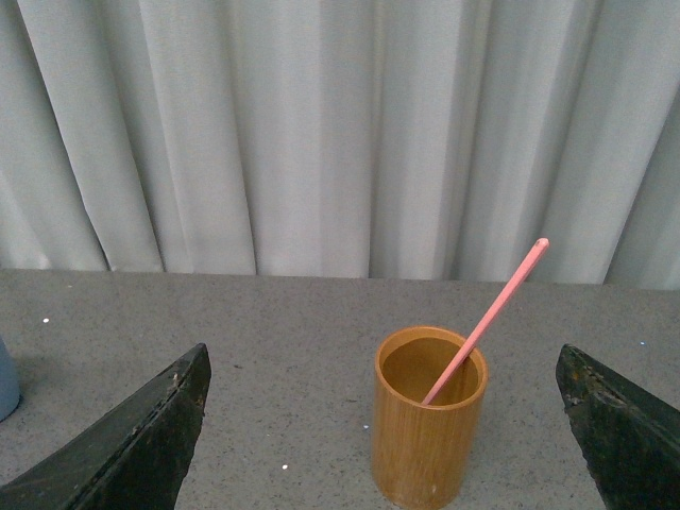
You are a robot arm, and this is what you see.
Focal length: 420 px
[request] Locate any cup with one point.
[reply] (6, 380)
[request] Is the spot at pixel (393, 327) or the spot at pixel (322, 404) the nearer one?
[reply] the spot at pixel (322, 404)
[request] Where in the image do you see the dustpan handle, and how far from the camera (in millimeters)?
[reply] no dustpan handle visible
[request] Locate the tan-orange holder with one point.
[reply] (429, 415)
